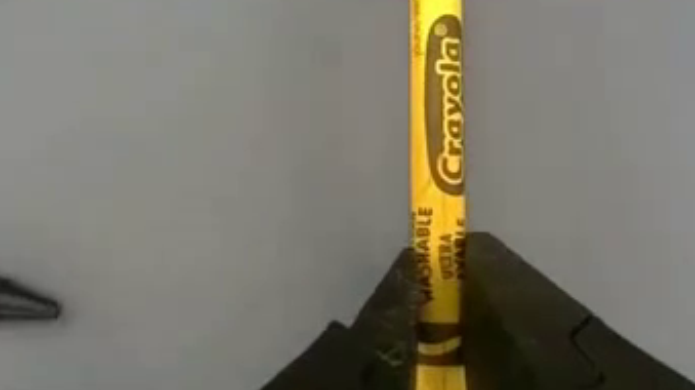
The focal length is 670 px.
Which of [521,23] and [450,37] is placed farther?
[521,23]

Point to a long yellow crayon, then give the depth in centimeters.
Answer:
(439, 163), 10.3 centimeters

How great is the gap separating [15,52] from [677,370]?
0.138 m

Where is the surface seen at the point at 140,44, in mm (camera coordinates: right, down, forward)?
(-40, -29, 127)

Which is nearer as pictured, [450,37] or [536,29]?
[450,37]

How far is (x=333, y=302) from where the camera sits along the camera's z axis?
121mm

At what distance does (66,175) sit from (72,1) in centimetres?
3.5

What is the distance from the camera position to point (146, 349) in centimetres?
11.7

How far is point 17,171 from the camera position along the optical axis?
0.121 meters

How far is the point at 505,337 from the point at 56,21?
105 millimetres

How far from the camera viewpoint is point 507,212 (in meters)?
0.126

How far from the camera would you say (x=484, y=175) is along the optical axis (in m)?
0.127

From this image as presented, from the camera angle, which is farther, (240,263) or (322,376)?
(240,263)

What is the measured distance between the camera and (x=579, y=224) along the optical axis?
12.7cm

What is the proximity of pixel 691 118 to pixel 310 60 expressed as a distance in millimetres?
77

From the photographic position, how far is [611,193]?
0.128m

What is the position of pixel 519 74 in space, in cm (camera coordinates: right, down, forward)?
(3.4, -2.4, 13.1)

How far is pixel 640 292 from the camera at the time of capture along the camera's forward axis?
0.411 ft
